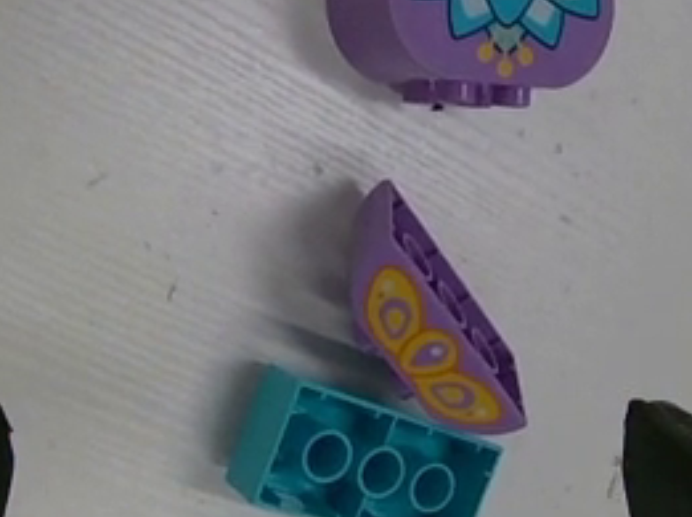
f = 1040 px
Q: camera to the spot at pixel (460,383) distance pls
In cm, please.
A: The depth is 24.7 centimeters.
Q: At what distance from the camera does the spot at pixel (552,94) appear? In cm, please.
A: Somewhere near 28.8 centimeters.
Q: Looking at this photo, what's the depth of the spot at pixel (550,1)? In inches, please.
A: That's 9.7 inches.
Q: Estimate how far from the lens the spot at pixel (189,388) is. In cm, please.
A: 25.1 centimeters from the camera.
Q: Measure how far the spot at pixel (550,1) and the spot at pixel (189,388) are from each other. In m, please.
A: Approximately 0.126 meters.
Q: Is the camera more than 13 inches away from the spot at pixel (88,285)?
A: nope
